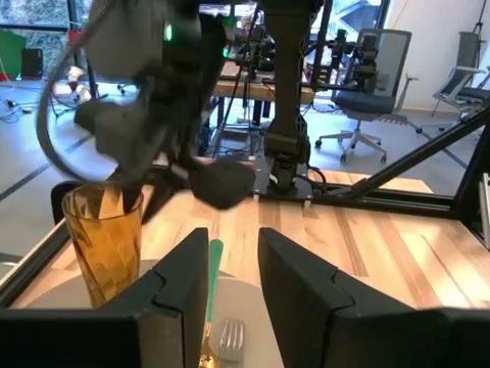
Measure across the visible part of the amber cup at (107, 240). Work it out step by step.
Real span ≈ 7.4 cm
Edge pixels: (76, 250), (140, 231)
Span in the image = √((140 − 76)² + (250 − 231)²) = 67 px
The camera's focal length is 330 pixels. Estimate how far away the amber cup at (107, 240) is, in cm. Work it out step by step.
Distance from the camera = focal length × real span / span in the image = 330 × 7.4 / 67 = 36.4 cm
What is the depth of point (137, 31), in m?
0.22
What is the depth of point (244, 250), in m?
0.56
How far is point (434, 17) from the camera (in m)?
3.53
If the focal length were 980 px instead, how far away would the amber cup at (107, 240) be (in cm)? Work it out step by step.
Distance from the camera = focal length × real span / span in the image = 980 × 7.4 / 67 = 108.2 cm
